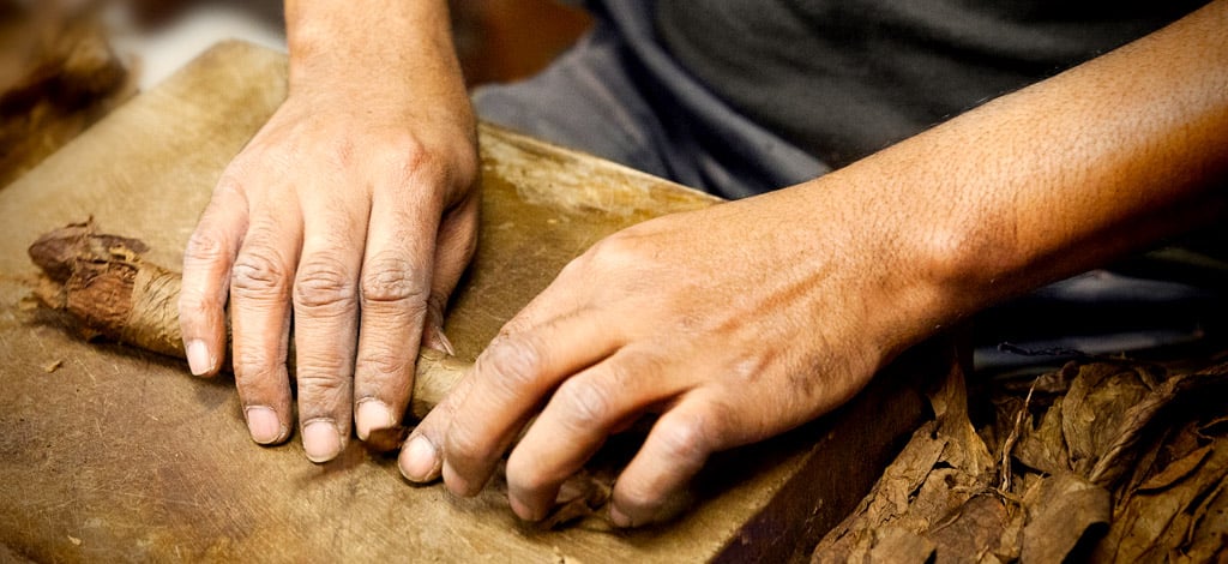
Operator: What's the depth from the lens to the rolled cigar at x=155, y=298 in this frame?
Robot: 58.9 cm.
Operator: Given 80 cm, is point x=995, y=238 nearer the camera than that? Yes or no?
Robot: Yes.
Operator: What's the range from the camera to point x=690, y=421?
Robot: 50.2 cm.
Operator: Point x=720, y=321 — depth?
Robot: 51.8 cm.
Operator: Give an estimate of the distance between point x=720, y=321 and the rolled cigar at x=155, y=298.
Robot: 21.7 cm.
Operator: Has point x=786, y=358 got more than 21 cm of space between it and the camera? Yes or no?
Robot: Yes.
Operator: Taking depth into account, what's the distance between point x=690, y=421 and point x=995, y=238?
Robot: 12.2 cm.
